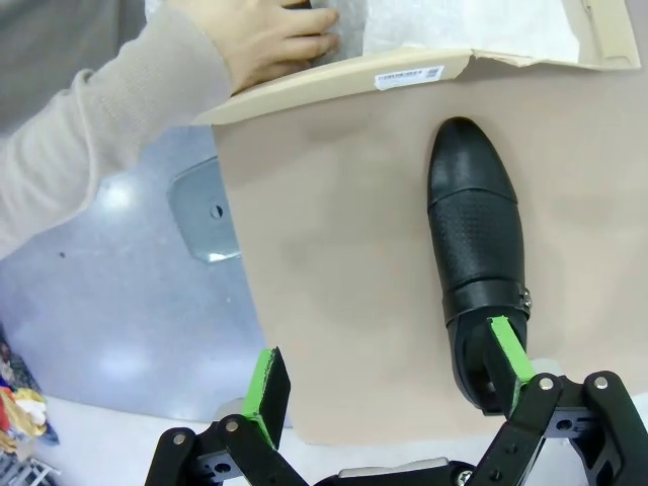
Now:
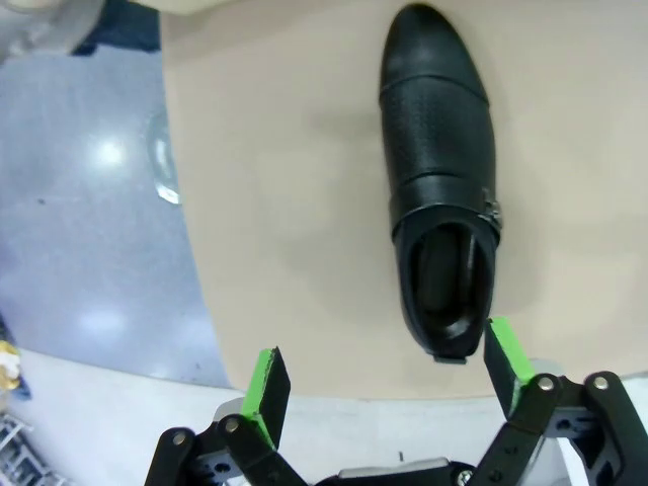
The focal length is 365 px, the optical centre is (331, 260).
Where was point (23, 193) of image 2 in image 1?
[41, 246]
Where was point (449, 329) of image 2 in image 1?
[489, 385]
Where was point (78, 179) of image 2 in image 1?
[98, 232]
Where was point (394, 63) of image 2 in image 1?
[439, 178]
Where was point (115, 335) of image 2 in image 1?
[143, 382]
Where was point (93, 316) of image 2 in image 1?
[120, 364]
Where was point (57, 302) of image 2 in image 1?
[81, 351]
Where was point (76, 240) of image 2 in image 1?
[99, 291]
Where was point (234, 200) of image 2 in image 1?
[299, 292]
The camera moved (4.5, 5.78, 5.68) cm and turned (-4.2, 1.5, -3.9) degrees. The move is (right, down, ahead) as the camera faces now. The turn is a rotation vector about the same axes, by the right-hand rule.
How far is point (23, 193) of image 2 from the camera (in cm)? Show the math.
Match in image 1: (41, 246)
Lens distortion: too large to triangulate
Depth ≈ 146.4 cm
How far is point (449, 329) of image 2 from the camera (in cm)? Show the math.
Match in image 1: (489, 385)
Lens distortion: too large to triangulate
Depth ≈ 27.7 cm
